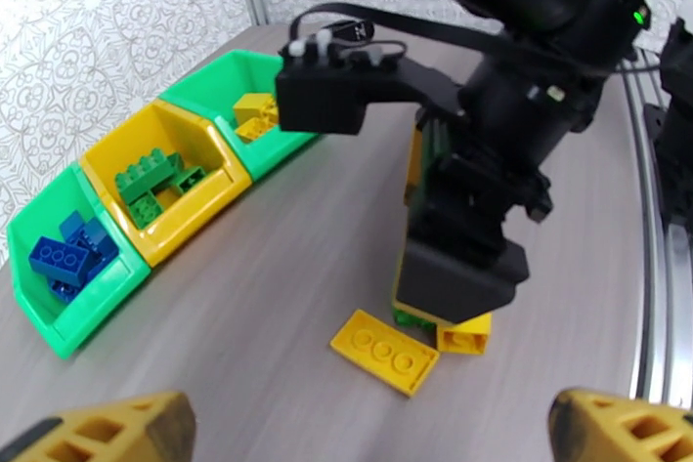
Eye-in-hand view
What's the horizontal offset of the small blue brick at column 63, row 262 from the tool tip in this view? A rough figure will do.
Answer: Left: 279 mm
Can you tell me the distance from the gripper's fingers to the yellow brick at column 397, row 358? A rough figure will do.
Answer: 159 mm
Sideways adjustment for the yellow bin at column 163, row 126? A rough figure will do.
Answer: Left: 230 mm
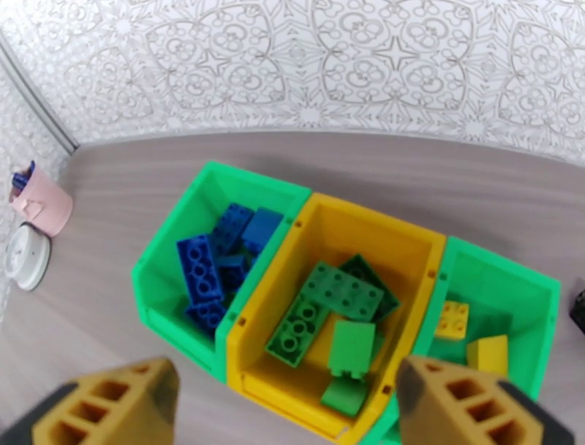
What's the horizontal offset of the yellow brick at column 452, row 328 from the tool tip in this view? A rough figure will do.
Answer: Right: 141 mm
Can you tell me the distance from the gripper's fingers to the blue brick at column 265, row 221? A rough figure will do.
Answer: 226 mm
